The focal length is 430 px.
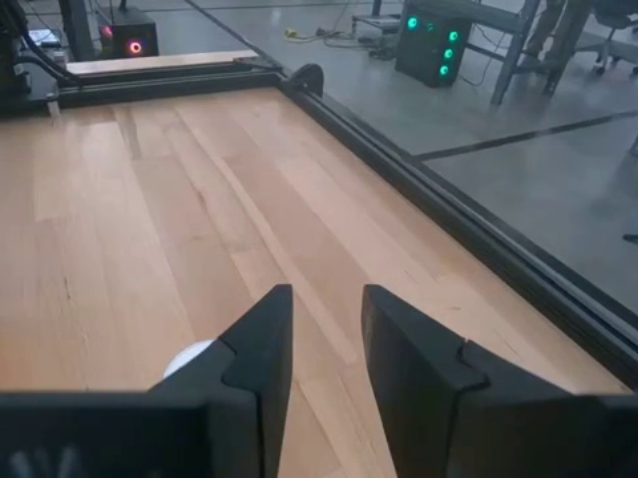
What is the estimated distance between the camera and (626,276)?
1.810 m

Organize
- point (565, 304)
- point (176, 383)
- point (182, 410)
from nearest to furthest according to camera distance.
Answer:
point (182, 410)
point (176, 383)
point (565, 304)

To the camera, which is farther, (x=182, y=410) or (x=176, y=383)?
(x=176, y=383)

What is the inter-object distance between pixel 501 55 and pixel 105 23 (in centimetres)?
285.0

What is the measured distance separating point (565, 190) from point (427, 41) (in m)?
1.693

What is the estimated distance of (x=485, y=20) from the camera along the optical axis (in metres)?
3.180

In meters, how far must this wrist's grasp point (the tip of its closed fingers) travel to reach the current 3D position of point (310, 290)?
0.214

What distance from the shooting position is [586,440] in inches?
1.53

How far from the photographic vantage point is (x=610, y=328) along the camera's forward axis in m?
0.304

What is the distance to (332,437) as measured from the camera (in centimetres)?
23.6

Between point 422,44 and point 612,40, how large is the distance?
169.6 centimetres

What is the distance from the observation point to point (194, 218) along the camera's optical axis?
37.7 centimetres

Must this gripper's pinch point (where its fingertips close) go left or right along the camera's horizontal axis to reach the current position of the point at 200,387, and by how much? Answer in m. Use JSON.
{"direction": "left", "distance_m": 0.019}

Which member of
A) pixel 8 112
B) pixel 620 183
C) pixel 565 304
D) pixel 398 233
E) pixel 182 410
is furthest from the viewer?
pixel 620 183

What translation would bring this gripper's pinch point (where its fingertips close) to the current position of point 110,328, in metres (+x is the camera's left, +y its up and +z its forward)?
(0.140, -0.041, 0.165)

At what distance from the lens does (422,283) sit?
0.341 m

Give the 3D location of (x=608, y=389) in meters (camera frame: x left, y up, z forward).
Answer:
(-0.182, -0.095, 0.283)

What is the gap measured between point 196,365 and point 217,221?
1.060 feet

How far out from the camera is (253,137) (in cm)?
51.0

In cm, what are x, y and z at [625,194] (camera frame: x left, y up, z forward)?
(-159.7, 23.4, 235.3)

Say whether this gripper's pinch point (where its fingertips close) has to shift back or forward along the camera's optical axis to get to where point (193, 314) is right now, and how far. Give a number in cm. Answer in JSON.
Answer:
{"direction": "forward", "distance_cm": 18.2}

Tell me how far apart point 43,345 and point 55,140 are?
29.5 centimetres

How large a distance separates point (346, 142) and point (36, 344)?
375mm

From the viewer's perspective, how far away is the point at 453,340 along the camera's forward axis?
2.99 inches

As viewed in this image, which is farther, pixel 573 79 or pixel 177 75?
pixel 573 79

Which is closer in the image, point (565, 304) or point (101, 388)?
point (101, 388)

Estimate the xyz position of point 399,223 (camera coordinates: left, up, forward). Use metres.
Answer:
(-0.073, 0.014, 0.402)
